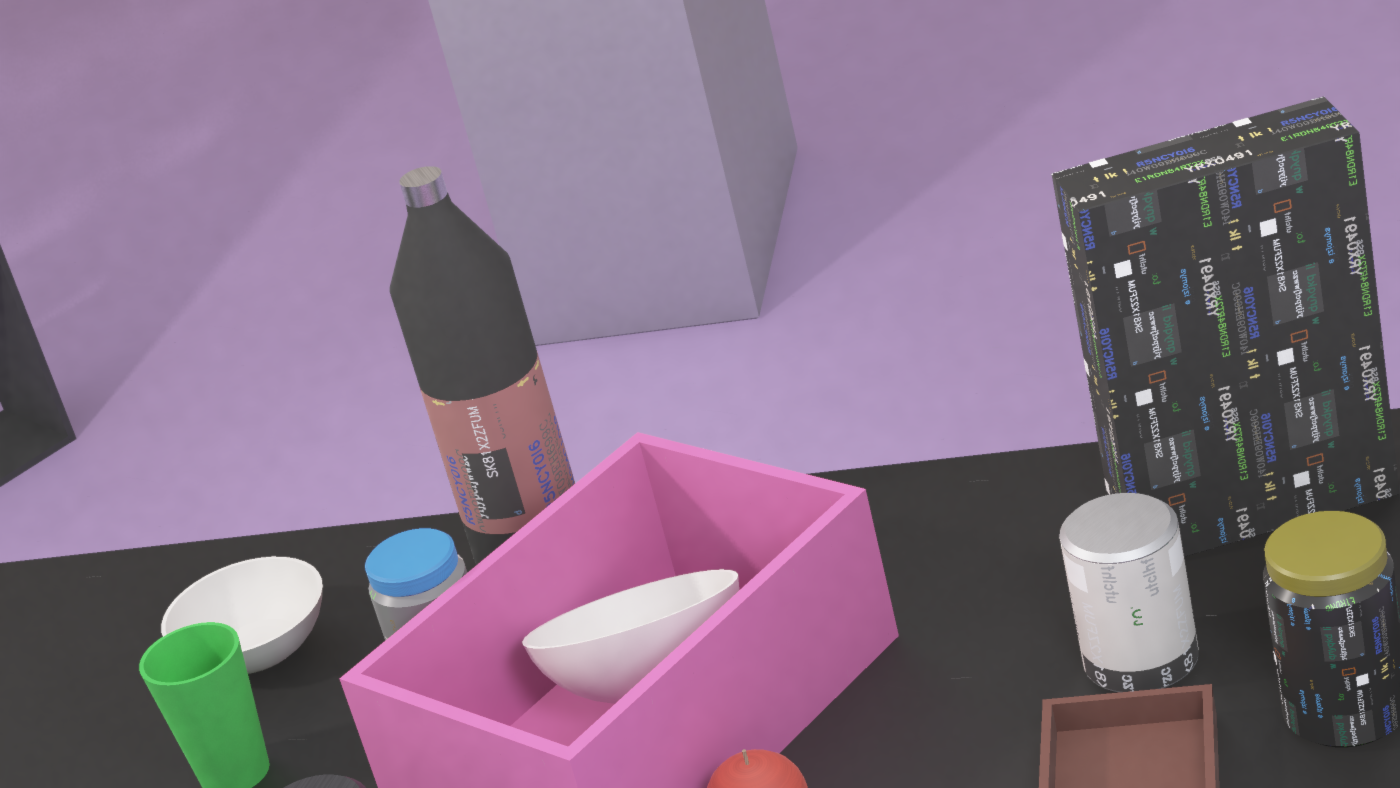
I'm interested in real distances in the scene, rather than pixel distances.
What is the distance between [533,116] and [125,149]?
1272 millimetres

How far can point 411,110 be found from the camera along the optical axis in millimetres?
4383

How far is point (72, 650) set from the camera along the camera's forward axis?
6.895 ft

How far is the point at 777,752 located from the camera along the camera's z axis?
1.807 meters

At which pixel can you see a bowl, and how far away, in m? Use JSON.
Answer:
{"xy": [629, 649], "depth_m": 1.784}

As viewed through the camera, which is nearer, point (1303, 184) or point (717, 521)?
point (1303, 184)

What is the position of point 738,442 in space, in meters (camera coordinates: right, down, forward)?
(0.046, 0.057, 3.322)

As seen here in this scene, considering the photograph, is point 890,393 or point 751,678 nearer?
point 751,678

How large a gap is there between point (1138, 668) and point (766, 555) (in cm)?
28.5

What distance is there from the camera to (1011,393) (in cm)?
328.2

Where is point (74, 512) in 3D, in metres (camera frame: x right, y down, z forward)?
(-0.787, 0.149, 3.528)

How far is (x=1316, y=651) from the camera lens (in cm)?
165.3

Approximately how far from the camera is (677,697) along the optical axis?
171.7 cm

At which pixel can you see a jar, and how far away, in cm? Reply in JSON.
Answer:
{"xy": [1334, 628], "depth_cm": 164.0}

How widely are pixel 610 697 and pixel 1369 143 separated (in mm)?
2078

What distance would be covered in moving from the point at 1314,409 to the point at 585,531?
0.496 m

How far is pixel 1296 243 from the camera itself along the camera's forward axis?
1.793 meters

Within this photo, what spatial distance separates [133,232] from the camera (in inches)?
166.11

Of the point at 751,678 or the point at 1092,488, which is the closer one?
the point at 751,678
